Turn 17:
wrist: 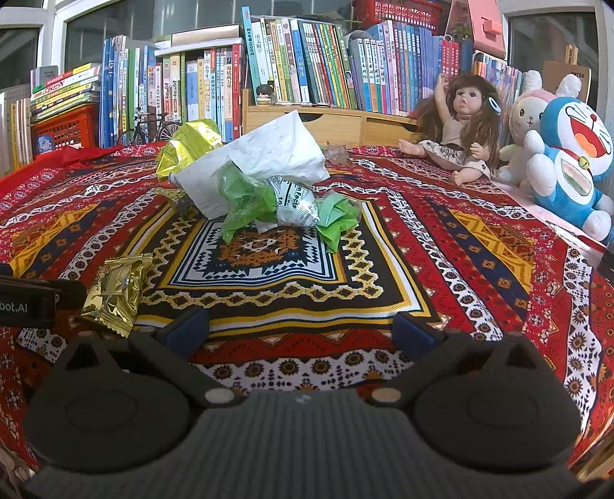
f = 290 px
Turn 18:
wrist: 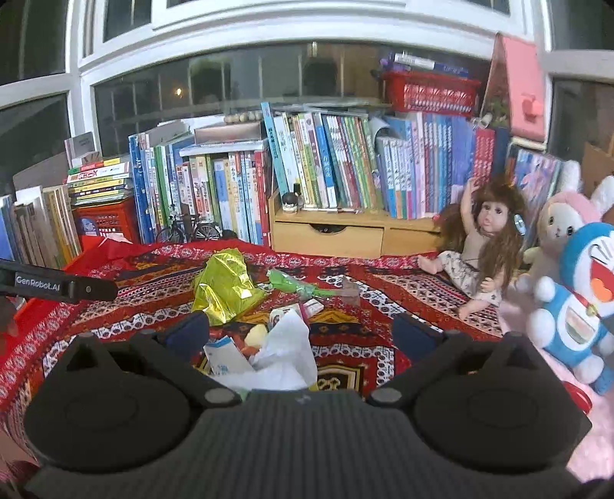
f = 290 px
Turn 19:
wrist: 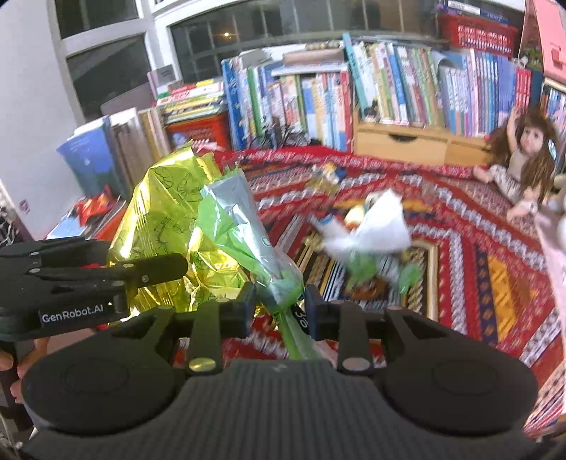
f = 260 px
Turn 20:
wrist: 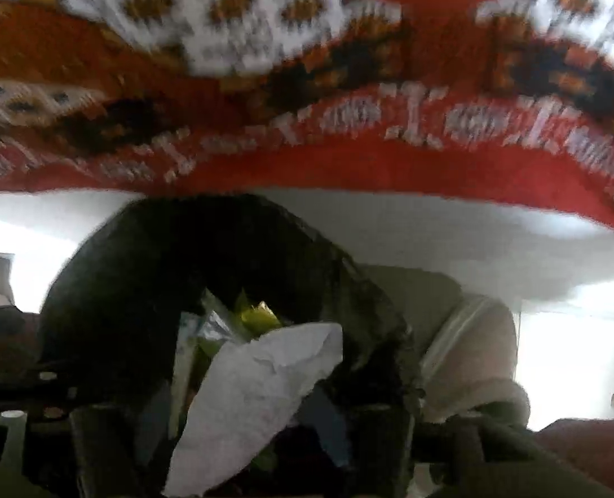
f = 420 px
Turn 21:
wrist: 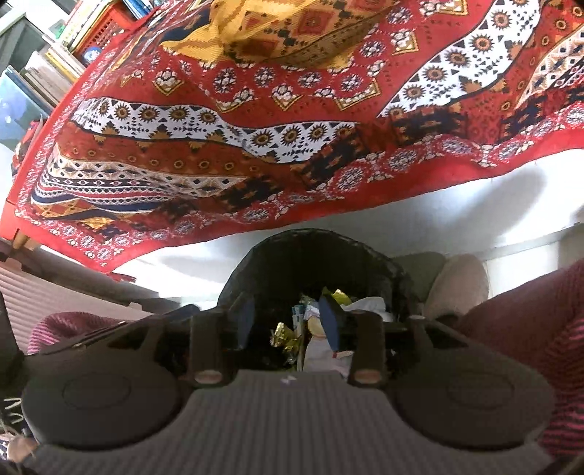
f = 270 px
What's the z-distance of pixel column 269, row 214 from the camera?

276 millimeters.

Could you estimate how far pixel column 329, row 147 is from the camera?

204 millimeters.

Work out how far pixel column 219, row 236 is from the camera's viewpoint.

322 millimeters.

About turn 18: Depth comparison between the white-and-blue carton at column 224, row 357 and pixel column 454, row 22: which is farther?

Pixel column 454, row 22.

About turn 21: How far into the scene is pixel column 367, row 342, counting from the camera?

72 millimeters.

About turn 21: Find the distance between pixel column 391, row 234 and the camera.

381 millimeters.

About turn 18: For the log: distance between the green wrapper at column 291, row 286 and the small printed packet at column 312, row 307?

64 millimeters.

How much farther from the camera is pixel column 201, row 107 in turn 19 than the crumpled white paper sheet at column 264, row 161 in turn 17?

492 millimeters.

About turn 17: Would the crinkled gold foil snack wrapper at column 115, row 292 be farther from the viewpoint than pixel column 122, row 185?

Nope.

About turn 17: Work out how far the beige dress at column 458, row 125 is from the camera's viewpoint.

477 millimeters.

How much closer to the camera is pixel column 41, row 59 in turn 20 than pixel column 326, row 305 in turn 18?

376 millimeters.

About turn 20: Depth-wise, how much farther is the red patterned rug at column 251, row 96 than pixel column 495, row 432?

61 millimeters.

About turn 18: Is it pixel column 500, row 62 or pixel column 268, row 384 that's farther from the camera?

Pixel column 500, row 62.

